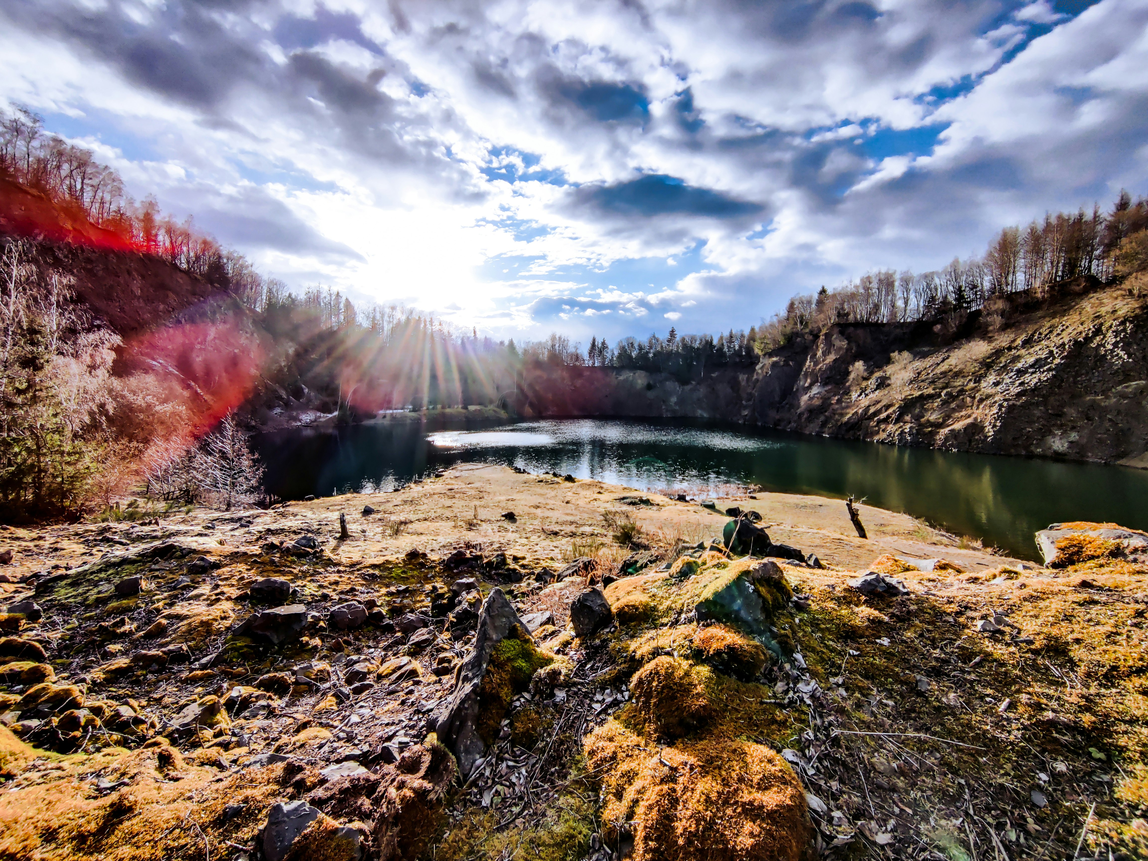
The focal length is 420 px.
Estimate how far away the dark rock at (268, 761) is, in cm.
263.7
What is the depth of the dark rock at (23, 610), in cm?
429.7
